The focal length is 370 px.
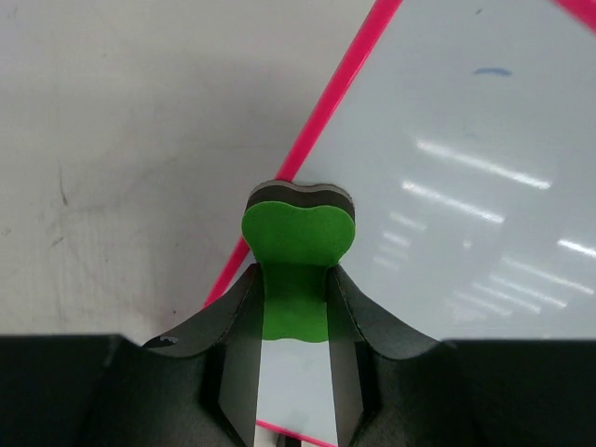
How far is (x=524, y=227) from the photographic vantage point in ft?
0.483

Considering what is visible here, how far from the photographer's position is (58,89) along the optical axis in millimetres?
231

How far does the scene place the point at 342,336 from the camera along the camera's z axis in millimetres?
92

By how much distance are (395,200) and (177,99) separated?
181 millimetres

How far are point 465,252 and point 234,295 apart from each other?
0.335 feet

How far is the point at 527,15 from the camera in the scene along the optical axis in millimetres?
105

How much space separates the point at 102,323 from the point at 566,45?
28.1 cm

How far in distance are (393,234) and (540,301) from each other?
0.087 meters

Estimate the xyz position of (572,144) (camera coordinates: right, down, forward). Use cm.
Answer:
(9.6, -3.0, 12.7)

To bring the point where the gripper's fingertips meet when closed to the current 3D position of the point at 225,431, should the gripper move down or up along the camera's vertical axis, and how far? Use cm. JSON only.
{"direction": "down", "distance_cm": 2.6}

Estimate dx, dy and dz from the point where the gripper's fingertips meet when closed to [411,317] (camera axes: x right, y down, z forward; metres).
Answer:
(0.056, 0.026, 0.028)

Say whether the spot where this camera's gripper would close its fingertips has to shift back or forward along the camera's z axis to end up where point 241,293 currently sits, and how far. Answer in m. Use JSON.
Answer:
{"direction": "back", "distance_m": 0.042}

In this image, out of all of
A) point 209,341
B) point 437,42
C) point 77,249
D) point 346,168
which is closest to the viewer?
point 209,341

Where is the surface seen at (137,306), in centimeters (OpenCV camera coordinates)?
(-11.2, 5.3, 25.0)

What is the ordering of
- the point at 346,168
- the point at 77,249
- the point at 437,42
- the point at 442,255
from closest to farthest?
the point at 437,42 < the point at 346,168 < the point at 442,255 < the point at 77,249

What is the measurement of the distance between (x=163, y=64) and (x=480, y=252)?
0.229m

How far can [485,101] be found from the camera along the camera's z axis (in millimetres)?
120

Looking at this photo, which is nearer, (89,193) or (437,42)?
(437,42)

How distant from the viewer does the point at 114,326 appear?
9.75 inches

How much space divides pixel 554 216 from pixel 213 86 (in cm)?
21.9

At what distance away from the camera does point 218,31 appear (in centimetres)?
25.6

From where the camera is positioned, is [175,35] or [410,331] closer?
[410,331]

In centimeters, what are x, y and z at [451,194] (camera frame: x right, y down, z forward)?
(5.8, -1.3, 13.9)

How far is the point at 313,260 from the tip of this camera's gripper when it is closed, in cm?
1.3

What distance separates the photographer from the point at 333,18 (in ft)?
0.916

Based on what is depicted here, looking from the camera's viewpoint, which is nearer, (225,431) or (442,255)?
(225,431)

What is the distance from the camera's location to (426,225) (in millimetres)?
147
